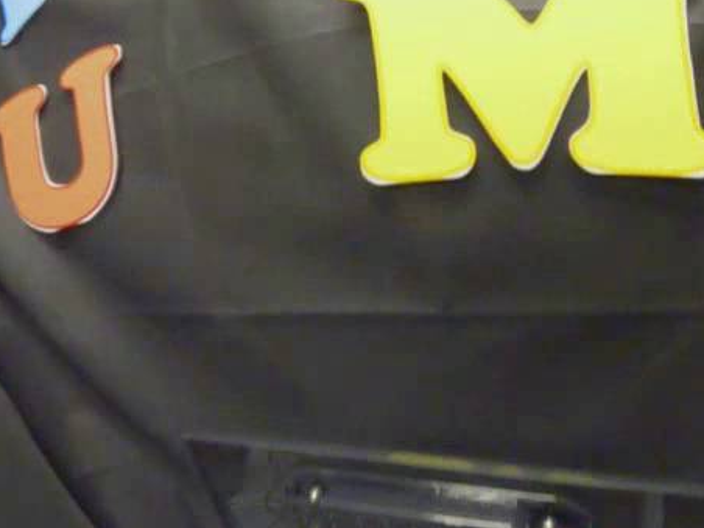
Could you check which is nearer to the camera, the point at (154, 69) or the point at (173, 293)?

The point at (154, 69) is in front.

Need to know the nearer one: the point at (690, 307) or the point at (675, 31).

Going with the point at (675, 31).

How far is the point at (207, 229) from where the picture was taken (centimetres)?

I'd say 61.2cm.

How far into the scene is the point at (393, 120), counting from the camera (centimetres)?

The depth is 49.8cm.

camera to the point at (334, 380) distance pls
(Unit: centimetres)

The camera is 62.6cm from the point at (334, 380).

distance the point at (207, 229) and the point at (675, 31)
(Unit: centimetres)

Around 57.8cm.

